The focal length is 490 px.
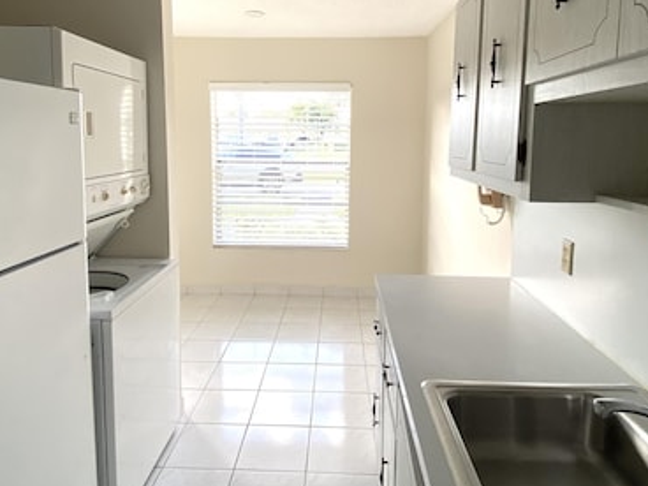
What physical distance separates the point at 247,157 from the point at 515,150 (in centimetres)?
341

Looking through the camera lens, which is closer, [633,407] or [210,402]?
[633,407]

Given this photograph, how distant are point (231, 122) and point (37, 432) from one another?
3462mm

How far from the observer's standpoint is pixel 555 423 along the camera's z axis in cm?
135

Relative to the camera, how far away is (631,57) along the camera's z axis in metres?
0.88

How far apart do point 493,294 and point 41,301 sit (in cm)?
168

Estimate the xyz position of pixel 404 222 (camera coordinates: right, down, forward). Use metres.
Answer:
(0.76, -0.22, 4.65)

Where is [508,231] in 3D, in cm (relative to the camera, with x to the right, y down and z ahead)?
(90, -7, 240)

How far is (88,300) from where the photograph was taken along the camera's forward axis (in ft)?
5.78

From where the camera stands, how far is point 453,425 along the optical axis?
46.4 inches

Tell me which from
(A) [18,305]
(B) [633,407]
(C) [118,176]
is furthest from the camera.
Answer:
(C) [118,176]

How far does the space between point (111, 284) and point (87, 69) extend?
3.11 ft

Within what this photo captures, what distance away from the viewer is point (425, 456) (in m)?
1.08

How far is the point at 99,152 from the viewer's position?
196 centimetres

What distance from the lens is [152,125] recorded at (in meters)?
2.48

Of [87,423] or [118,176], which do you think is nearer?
[87,423]

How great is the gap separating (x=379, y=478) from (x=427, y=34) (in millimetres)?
3453

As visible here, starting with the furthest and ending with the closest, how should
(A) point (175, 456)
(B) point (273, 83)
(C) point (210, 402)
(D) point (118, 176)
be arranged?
(B) point (273, 83) > (C) point (210, 402) > (A) point (175, 456) > (D) point (118, 176)

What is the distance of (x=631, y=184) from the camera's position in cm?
137

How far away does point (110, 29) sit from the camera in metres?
2.38

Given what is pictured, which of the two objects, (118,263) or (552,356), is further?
(118,263)

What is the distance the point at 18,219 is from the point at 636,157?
5.57ft

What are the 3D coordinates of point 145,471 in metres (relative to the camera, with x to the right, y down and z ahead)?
(-0.79, 0.99, 2.29)
